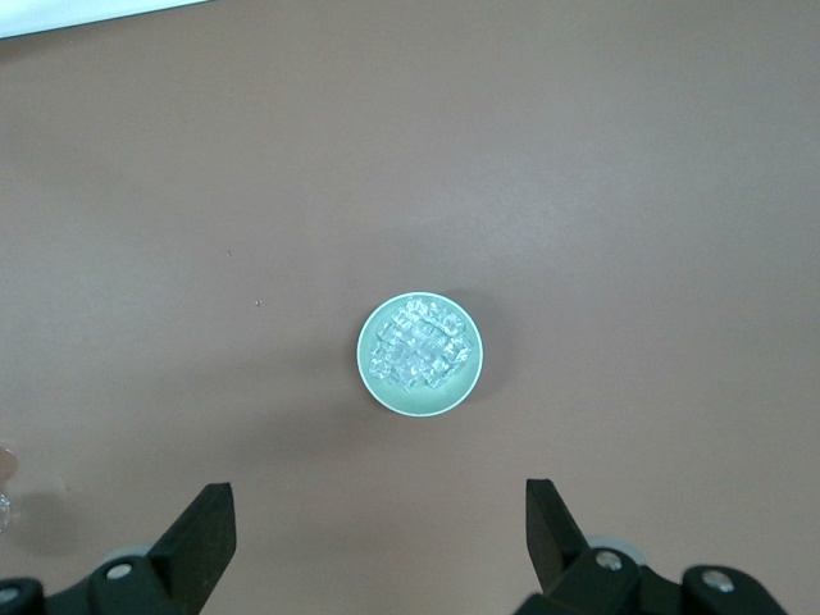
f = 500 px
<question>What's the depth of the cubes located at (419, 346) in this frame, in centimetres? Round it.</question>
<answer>55</answer>
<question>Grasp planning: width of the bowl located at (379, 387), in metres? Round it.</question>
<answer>0.13</answer>
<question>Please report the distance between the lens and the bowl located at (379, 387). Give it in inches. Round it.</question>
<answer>22</answer>
